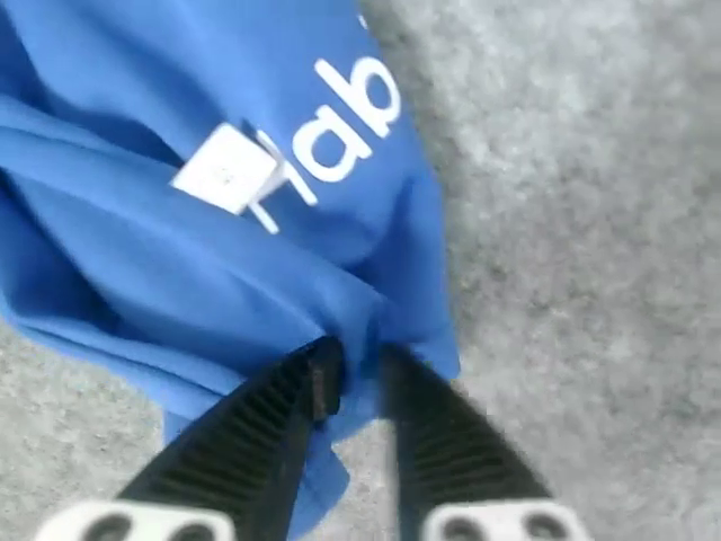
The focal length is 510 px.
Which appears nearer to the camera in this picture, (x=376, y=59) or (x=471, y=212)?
(x=376, y=59)

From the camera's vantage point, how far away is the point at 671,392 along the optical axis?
15.9 cm

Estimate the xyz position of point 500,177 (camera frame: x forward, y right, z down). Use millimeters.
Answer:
(129, 33, -24)

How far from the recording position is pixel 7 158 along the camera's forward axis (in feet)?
0.366

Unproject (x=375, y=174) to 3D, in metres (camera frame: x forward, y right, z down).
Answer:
(0.122, 0.001, -0.023)

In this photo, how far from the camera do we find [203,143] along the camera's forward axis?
11.6cm

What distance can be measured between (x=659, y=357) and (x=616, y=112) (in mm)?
77

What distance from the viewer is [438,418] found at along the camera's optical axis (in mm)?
100

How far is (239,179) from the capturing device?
121 mm

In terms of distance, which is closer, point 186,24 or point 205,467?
point 205,467

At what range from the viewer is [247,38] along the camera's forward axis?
0.362ft

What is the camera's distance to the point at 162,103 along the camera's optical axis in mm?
112

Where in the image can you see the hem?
(372, 310)

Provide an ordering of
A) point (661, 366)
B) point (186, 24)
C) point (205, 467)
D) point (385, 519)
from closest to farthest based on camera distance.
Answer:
point (205, 467) → point (186, 24) → point (661, 366) → point (385, 519)

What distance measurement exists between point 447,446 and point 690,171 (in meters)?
0.093

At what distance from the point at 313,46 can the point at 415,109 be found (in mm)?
28

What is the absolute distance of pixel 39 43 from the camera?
0.356 ft

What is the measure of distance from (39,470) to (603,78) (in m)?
0.228
